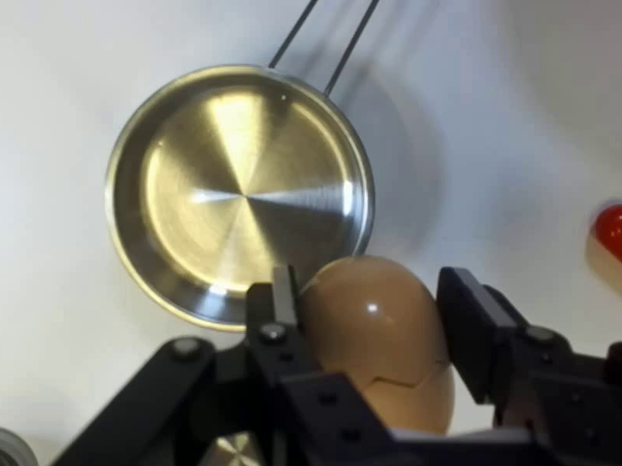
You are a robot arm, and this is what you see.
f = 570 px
Not the pixel distance, the real one: how far is the point at column 420, row 208 from the silver pan near column 238, row 188 (m)? Answer in a sentence. Answer: The segment joining the point at column 420, row 208 and the silver pan near column 238, row 188 has a length of 0.073 metres.
Would the silver pan near column 238, row 188 be more than 0.48 metres from the camera in this shot? (yes/no) Answer: no
Estimate the camera's range to the point at column 488, row 367. Measure in m. Answer in a sentence. Answer: The distance from the camera to the point at column 488, row 367 is 0.140 metres.
Guess how far the point at column 534, row 209 is from the lens. Measure in m. Answer in a sentence. Answer: The depth of the point at column 534, row 209 is 0.229 metres.
Say the depth of the point at column 155, row 449. Measure in m. Answer in a sentence. Answer: From the viewpoint of this photo, the point at column 155, row 449 is 0.090 metres away.
More than 0.18 metres between the camera and the point at column 18, row 369? (yes/no) Answer: yes
